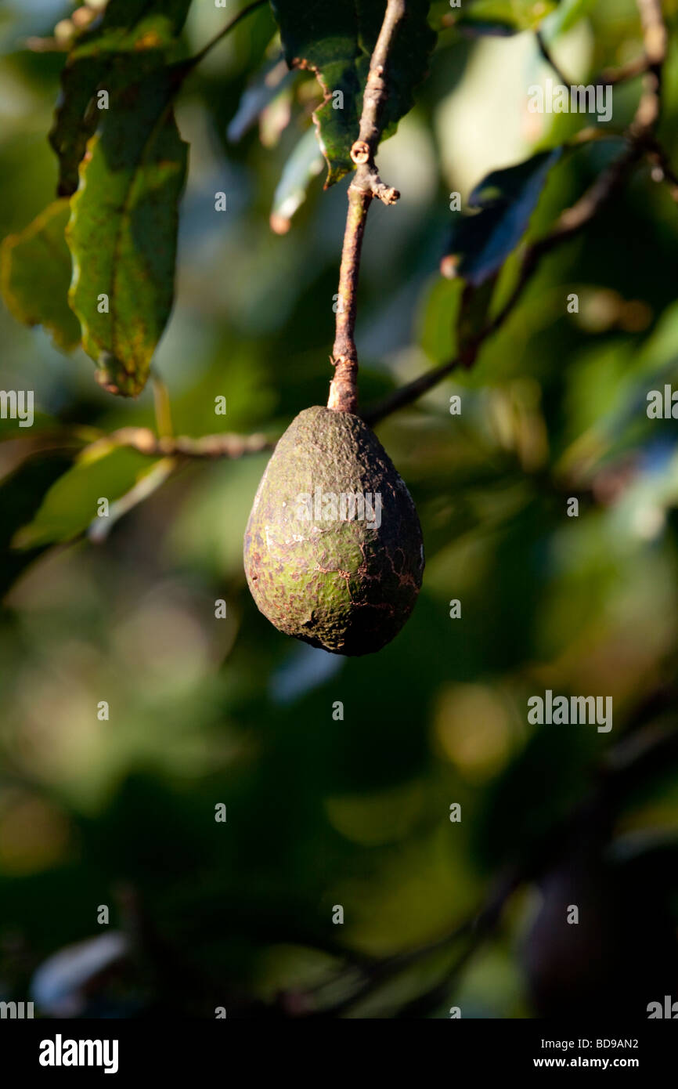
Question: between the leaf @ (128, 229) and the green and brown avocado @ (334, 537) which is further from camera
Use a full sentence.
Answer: Seen from the camera, of the leaf @ (128, 229) and the green and brown avocado @ (334, 537) the further one is the leaf.

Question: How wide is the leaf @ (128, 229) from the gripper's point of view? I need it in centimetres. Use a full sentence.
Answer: The estimated width of the leaf @ (128, 229) is 4.8 centimetres.

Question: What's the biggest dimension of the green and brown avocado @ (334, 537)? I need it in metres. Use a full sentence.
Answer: Along its longest axis, the green and brown avocado @ (334, 537) measures 0.091 metres.

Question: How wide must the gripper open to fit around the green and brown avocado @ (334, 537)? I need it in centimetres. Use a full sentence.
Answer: The green and brown avocado @ (334, 537) is approximately 6.4 centimetres in width.

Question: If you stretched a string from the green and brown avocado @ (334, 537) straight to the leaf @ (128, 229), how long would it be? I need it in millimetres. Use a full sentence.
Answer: The straight-line distance between the green and brown avocado @ (334, 537) and the leaf @ (128, 229) is 229 millimetres.

